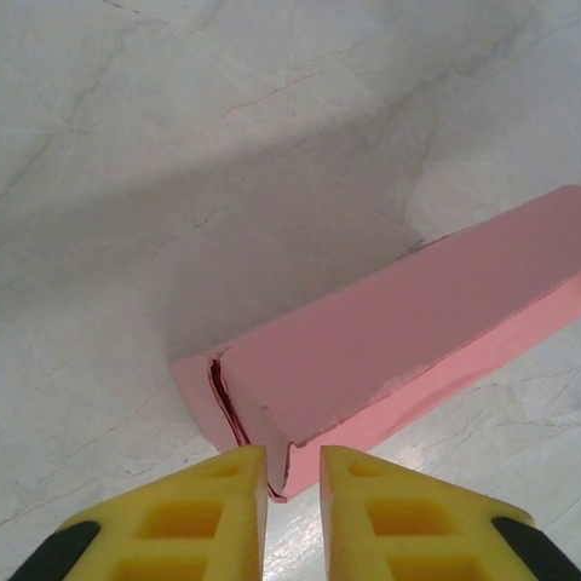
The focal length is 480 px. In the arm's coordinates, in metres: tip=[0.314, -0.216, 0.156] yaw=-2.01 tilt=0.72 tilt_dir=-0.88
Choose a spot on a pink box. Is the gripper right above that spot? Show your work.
Pink box: pixel (349, 368)
Going straight down, the gripper lands at: (186, 420)
Error right in the picture: about 0.015 m
Error up in the picture: about 0.020 m
Picture right, in the arm's axes = (cos(yaw), sin(yaw)) = (cos(-2.01), sin(-2.01)) = (-0.425, -0.905)
Picture up, in the arm's axes = (-sin(yaw), cos(yaw)) = (0.905, -0.425)
Move = error right * picture right + error up * picture up = 0.015 * (-0.425, -0.905) + 0.020 * (0.905, -0.425) = (0.012, -0.022) m
New position = tip + move = (0.314, -0.216) + (0.012, -0.022) = (0.326, -0.238) m
Length of the move = sqrt(0.012^2 + (-0.022)^2) = 0.025 m
Lined up (within 0.02 m)? 0.025 >= 0.02, so no
